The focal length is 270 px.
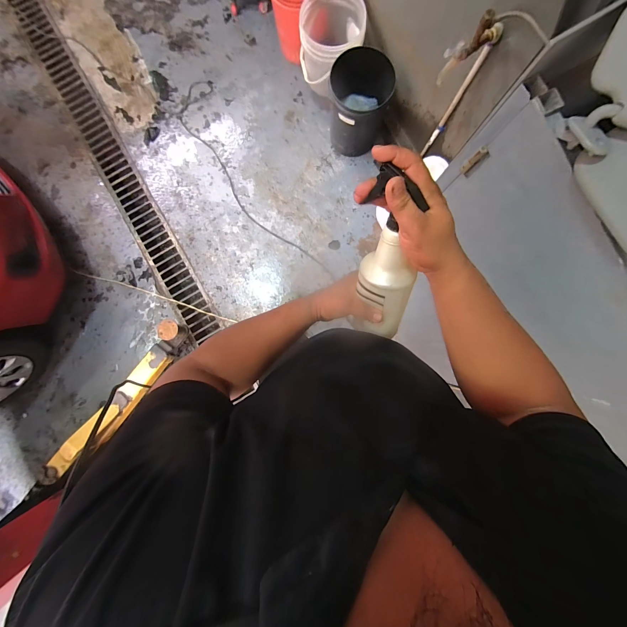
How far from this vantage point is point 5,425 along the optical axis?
1.44 metres

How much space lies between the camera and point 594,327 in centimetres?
40.7

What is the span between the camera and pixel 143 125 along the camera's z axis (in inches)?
62.72

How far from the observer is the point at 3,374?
4.151ft

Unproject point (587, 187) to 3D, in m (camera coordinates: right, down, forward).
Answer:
(0.330, -0.152, 0.322)

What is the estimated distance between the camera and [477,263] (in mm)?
577

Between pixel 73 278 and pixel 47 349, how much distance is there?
1.301 feet

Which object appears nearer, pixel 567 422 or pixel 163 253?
pixel 567 422

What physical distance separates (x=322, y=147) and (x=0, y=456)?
2506 millimetres

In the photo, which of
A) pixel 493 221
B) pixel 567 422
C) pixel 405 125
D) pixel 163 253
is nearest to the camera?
pixel 567 422

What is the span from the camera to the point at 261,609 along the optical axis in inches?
4.96

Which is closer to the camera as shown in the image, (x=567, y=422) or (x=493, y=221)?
(x=567, y=422)

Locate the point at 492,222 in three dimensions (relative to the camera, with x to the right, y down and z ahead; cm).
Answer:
(33.1, -16.8, 49.5)

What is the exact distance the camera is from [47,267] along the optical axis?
1.28 metres

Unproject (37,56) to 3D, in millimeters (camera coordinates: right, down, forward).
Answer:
(-1671, -1557, 1618)

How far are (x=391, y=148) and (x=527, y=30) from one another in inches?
38.39

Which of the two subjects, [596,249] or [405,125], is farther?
[405,125]

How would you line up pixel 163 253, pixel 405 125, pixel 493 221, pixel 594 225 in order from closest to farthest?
pixel 594 225
pixel 493 221
pixel 405 125
pixel 163 253

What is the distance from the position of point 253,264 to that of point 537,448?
1.47m

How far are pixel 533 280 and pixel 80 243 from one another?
2.08 metres

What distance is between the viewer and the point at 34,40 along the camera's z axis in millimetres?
1594

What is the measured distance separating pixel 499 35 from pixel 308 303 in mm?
1098

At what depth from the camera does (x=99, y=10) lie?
1653 millimetres
